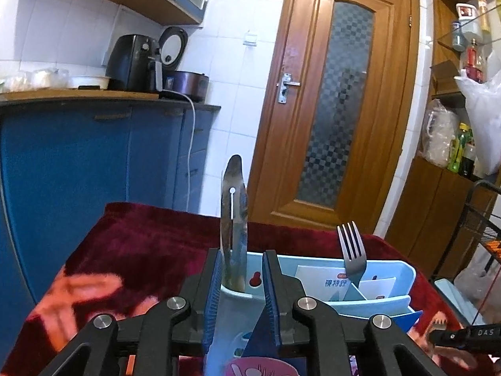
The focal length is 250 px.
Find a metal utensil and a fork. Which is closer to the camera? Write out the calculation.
Metal utensil: at (233, 188), depth ≈ 17.1 cm
Fork: at (354, 253), depth ≈ 19.8 cm
Comparison: 17.1 < 19.8
Closer: metal utensil
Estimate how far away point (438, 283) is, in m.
0.421
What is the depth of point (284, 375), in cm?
13.0
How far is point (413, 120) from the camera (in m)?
1.150
